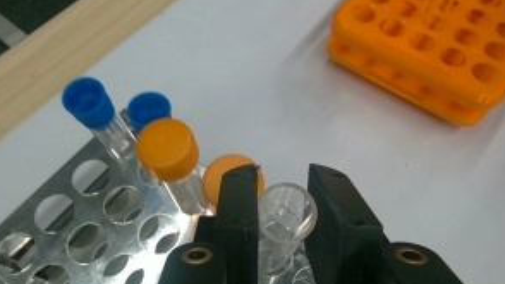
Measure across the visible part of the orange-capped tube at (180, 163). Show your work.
Physical span ≈ 1.6 cm
Edge pixels: (162, 179), (198, 149)
Apparent span = sqrt((198 - 162)^2 + (179 - 149)^2) = 47 px
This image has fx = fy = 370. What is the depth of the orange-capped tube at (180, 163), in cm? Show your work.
Depth = focal length * physical span / apparent span = 370 * 1.6 / 47 = 12.6 cm
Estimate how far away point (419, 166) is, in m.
0.266
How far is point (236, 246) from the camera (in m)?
0.078
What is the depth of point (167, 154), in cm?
12.8
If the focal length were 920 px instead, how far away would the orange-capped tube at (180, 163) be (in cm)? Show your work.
Depth = focal length * physical span / apparent span = 920 * 1.6 / 47 = 31.3 cm
